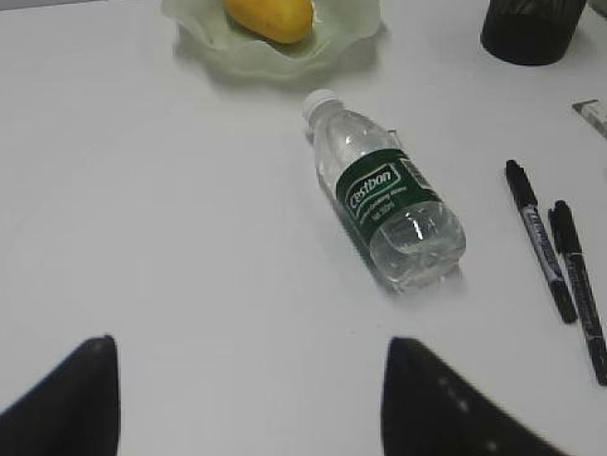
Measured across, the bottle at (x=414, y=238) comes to 54 mm.
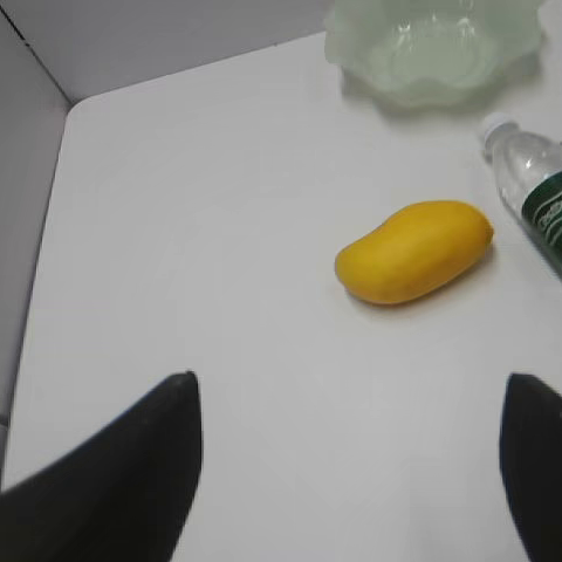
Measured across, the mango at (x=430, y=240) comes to 63 mm.
